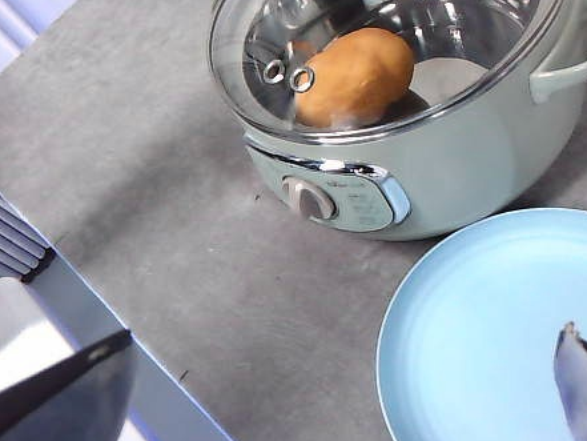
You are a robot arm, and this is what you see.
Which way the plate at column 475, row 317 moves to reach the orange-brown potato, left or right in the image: left.
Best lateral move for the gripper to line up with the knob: left.
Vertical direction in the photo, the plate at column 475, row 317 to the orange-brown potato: up.
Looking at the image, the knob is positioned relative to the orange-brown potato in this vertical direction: down.
